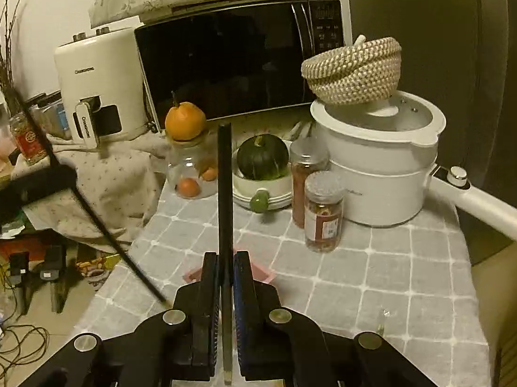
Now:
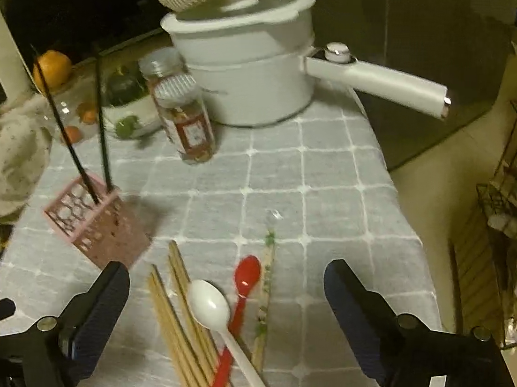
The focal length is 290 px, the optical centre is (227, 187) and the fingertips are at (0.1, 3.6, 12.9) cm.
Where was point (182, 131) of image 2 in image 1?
[320, 224]
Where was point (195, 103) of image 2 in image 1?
[339, 203]
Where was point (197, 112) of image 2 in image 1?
[338, 210]
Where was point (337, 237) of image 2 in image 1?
[431, 338]
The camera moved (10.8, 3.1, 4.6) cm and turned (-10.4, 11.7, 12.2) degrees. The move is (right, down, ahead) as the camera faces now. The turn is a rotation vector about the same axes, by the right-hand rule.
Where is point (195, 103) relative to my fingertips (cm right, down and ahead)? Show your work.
Same point in image 1: (339, 203)
Lens distortion: too large to triangulate
Depth by eye: about 34.7 cm
Right of the camera: about -4.1 cm
Down from the camera: about -10.5 cm
From the fingertips = (right, down, depth) - fingertips = (-4.1, -10.5, 34.7) - (0.1, 3.6, 12.9) = (-4.2, -14.1, 21.8) cm
Between the fingers? no
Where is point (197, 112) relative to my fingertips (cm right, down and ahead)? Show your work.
Same point in image 1: (338, 210)
Lens distortion: too large to triangulate
Depth by eye: about 35.6 cm
Right of the camera: about -3.8 cm
Down from the camera: about -9.5 cm
From the fingertips = (right, down, depth) - fingertips = (-3.8, -9.5, 35.6) - (0.1, 3.6, 12.9) = (-3.9, -13.1, 22.7) cm
Between the fingers? no
